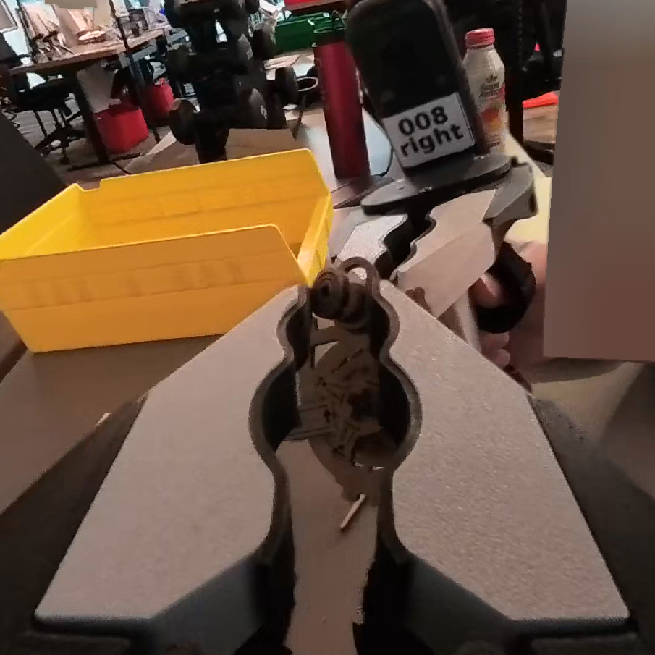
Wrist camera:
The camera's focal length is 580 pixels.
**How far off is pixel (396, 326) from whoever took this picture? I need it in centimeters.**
11 centimeters.

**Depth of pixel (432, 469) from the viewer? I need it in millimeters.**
82 millimeters.

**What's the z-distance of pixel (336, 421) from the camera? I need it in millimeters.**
146 millimeters.

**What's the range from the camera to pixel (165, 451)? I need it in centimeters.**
9 centimeters.

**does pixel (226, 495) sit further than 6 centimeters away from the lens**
Yes.

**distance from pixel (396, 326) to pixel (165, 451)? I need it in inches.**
2 inches.

